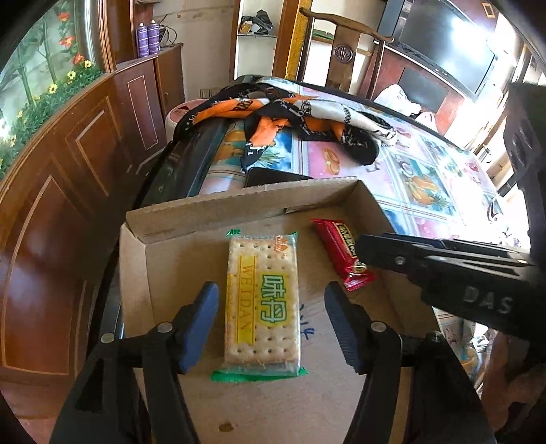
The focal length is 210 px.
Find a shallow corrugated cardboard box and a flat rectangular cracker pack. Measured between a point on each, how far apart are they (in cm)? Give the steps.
Shallow corrugated cardboard box: pixel (163, 279), depth ≈ 14.2 cm
Flat rectangular cracker pack: pixel (261, 303), depth ≈ 12.6 cm
Difference in the image plane ≈ 7.7 cm
Depth difference = 14.2 - 12.6 = 1.6 cm
Straight-line distance = √(difference in the image plane² + depth difference²) = √(7.7² + 1.6²) = 7.9 cm
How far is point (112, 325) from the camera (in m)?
0.128
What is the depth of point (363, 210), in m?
0.184
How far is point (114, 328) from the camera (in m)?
0.126
